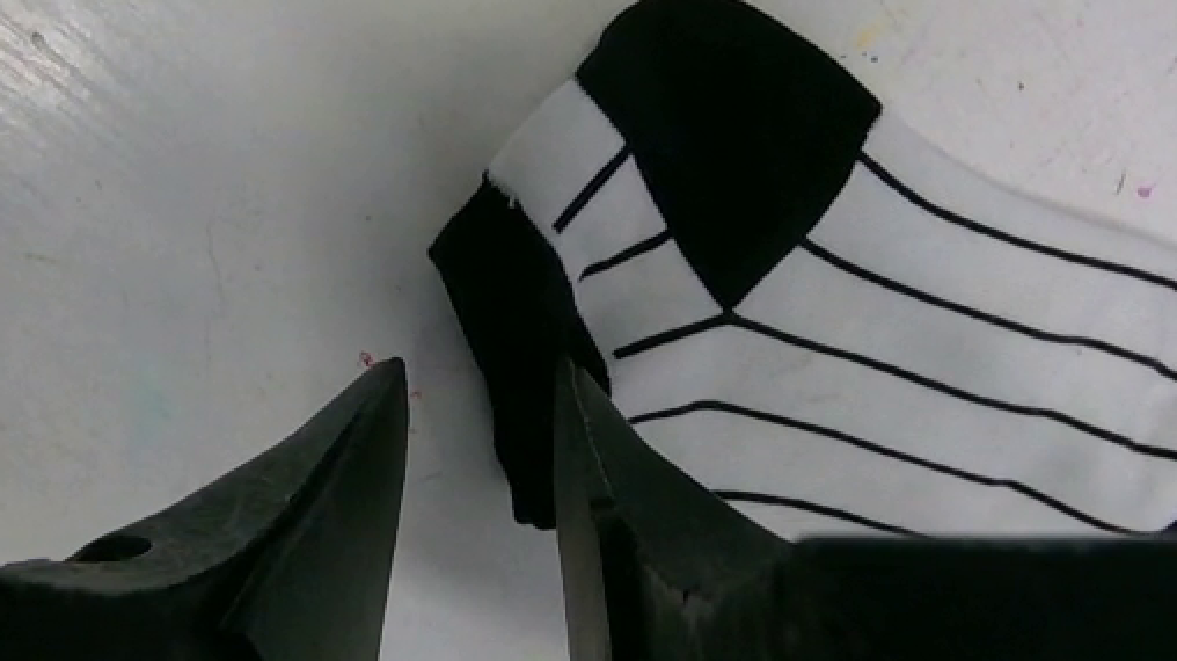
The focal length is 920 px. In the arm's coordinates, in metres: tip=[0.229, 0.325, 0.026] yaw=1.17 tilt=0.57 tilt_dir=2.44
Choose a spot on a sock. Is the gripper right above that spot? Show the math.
Sock: pixel (865, 337)
Going straight down, the gripper lands at: (465, 348)
Gap right in the image ~ 0.081 m
Gap up in the image ~ -0.006 m
Image right, in the arm's axes = (cos(yaw), sin(yaw)) = (cos(1.17), sin(1.17)) = (0.390, 0.921)
Image up, in the arm's axes = (-sin(yaw), cos(yaw)) = (-0.921, 0.390)
Move = gap right * image right + gap up * image up = 0.081 * (0.390, 0.921) + (-0.006) * (-0.921, 0.390) = (0.037, 0.072) m
Target = tip + move = (0.229, 0.325) + (0.037, 0.072) = (0.266, 0.397) m
Length of the move = sqrt(0.037**2 + 0.072**2) = 0.081 m
Lined up (within 0.02 m)? 0.081 >= 0.02, so no
